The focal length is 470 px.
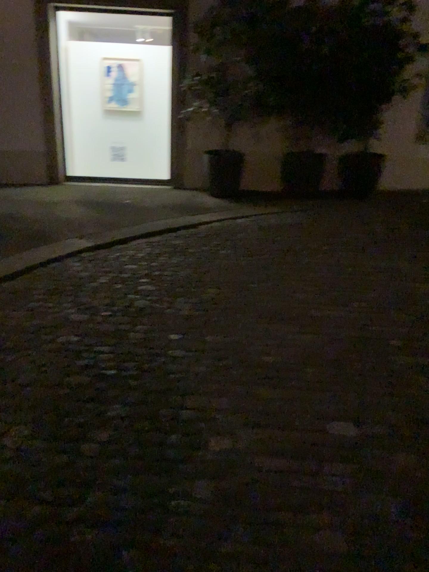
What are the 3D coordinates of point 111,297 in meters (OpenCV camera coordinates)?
(-0.70, 0.12, 3.28)

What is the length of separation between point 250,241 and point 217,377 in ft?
7.77

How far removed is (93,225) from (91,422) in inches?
125

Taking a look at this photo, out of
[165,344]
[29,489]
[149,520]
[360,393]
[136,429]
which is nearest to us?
[149,520]

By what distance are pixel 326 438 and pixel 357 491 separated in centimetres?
28

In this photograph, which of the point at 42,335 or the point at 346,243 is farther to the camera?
the point at 346,243

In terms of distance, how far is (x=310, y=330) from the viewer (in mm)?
2840

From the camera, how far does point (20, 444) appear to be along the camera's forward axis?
1.93 meters

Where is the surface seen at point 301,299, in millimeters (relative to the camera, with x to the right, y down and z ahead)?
(605, 135, 3262)

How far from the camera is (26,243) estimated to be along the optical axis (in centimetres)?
426

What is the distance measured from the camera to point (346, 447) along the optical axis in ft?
6.26

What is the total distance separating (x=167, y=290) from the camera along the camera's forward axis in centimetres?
340

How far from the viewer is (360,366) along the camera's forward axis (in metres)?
2.47

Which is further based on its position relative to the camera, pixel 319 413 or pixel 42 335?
pixel 42 335

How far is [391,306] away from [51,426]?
2.23 m

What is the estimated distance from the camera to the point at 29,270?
3701mm

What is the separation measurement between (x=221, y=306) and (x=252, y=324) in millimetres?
322

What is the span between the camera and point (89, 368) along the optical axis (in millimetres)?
2445

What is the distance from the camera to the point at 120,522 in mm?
1577

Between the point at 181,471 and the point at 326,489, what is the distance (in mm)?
534

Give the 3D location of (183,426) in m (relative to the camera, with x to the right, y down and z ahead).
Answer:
(-0.13, 0.63, 2.03)

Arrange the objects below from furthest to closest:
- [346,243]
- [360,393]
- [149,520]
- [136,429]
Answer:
1. [346,243]
2. [360,393]
3. [136,429]
4. [149,520]

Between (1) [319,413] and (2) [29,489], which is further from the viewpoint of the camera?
(1) [319,413]
